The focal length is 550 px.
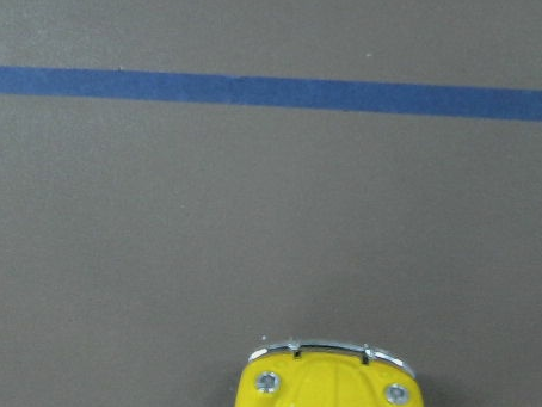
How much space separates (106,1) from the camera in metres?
0.191

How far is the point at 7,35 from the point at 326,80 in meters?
0.113

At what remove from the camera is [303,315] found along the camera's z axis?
0.573 ft

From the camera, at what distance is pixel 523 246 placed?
0.553ft

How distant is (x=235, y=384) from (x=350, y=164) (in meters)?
0.078

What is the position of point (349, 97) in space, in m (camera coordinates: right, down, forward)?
(0.025, -0.035, 0.178)

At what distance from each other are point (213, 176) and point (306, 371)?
0.073 metres

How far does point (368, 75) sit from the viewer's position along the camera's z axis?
178 millimetres

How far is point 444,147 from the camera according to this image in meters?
0.173

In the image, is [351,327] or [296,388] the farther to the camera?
[351,327]

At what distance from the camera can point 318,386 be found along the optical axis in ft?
0.440

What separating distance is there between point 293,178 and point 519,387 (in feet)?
0.304

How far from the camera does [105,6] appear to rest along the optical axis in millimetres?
191

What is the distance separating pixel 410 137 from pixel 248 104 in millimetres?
53

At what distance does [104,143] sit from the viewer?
0.613ft

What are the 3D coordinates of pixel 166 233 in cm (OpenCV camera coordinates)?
(-3.4, 1.0, 18.2)

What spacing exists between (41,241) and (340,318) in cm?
10.2

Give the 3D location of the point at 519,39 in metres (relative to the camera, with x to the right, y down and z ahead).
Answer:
(0.079, -0.052, 0.173)

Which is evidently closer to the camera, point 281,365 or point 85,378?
point 281,365

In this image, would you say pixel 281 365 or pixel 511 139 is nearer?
pixel 281 365

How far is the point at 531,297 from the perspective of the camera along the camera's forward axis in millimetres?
167
